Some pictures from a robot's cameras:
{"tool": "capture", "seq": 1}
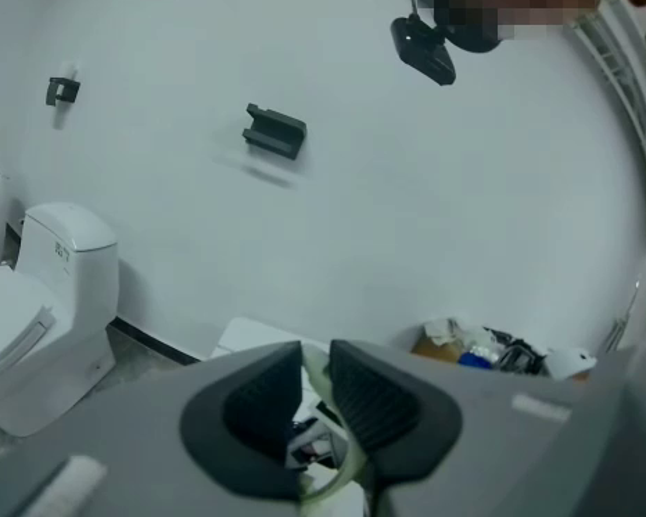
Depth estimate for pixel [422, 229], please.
About 0.683 m.
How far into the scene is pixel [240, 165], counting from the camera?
About 0.600 m.
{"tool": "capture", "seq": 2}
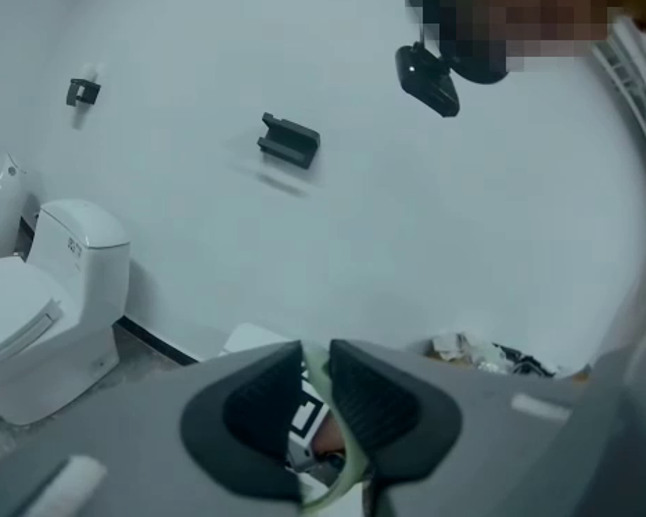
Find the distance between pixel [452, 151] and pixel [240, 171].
About 0.720 m.
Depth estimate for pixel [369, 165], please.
About 0.614 m.
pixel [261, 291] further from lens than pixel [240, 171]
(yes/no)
Yes.
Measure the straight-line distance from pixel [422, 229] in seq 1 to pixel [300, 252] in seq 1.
About 0.428 m.
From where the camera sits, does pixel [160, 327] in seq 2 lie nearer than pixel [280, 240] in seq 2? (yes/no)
No.
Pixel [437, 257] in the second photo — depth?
About 0.688 m.
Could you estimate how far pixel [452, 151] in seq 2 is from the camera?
About 0.589 m.
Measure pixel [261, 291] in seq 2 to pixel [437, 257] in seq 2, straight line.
About 0.639 m.
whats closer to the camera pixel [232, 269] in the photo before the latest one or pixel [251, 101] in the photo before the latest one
Pixel [251, 101] in the photo before the latest one.
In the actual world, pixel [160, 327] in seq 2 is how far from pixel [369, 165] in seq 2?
About 1.128 m.
